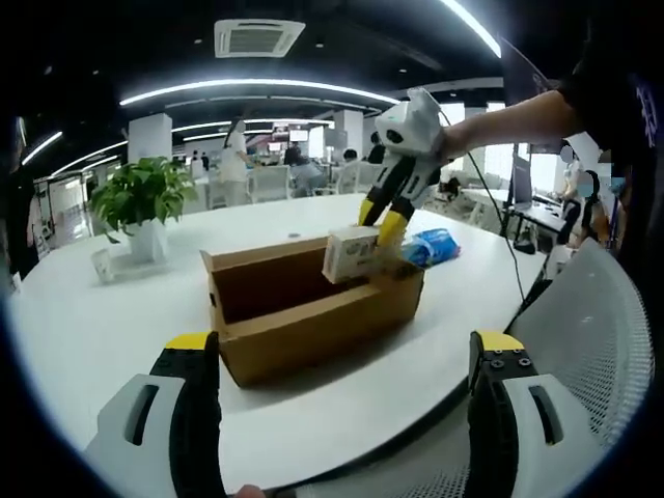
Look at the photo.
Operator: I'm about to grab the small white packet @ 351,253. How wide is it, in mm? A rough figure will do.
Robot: 64 mm
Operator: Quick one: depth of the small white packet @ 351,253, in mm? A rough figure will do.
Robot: 261 mm
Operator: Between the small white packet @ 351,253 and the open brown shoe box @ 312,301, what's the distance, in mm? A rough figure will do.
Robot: 165 mm
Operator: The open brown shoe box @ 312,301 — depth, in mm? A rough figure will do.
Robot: 382 mm
